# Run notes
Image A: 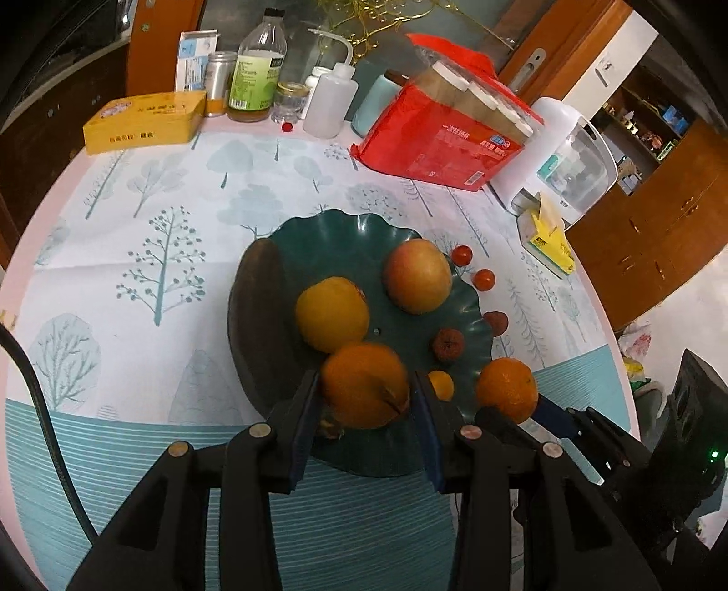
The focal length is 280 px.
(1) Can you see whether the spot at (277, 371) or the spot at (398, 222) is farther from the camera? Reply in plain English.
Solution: That's the spot at (398, 222).
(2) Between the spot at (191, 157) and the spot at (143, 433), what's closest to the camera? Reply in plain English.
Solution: The spot at (143, 433), I think.
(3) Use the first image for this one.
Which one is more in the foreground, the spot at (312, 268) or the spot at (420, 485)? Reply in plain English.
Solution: The spot at (420, 485) is closer.
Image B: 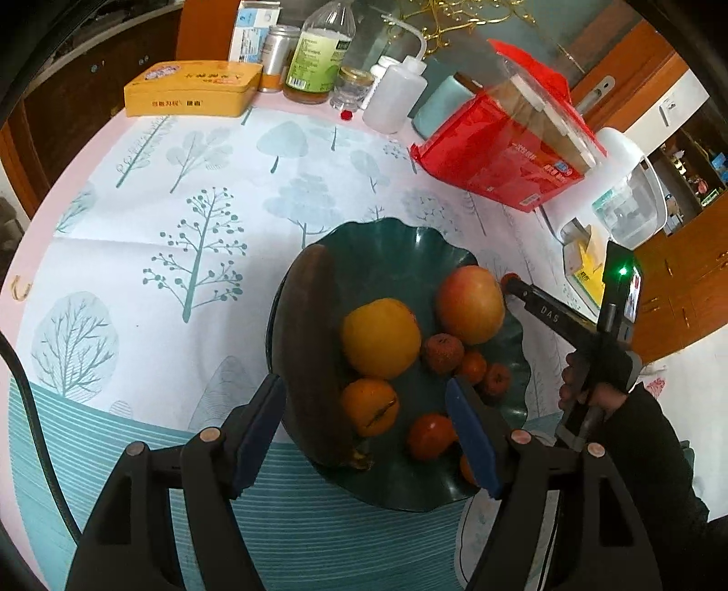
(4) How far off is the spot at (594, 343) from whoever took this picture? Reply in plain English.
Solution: That's 16.5 cm.
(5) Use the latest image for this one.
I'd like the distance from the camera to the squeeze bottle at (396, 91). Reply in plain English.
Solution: About 29.7 cm from the camera.
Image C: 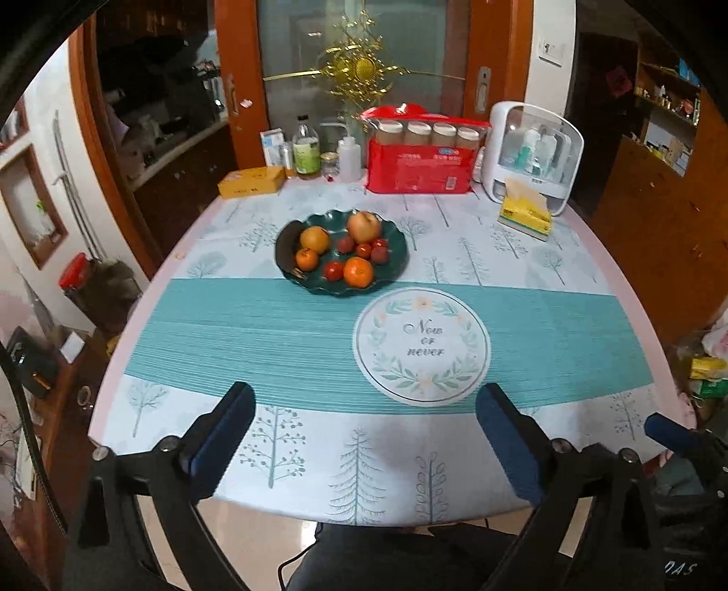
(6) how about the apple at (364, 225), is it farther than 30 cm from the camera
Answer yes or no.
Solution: Yes
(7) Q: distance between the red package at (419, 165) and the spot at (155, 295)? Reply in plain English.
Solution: The distance is about 66.2 cm.
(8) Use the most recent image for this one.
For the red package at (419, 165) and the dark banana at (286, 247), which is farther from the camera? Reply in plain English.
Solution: The red package.
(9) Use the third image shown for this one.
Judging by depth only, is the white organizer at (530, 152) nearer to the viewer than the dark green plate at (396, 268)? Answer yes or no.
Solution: No
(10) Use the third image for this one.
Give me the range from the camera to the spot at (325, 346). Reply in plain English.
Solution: Roughly 38.8 cm from the viewpoint.
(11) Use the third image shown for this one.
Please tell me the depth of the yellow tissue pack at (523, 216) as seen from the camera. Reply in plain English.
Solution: Roughly 55.4 cm from the viewpoint.
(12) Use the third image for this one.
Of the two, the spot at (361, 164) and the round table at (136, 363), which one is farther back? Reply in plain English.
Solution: Farther: the spot at (361, 164)
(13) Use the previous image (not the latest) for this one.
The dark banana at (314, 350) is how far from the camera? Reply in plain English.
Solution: Looks like 14.5 cm.
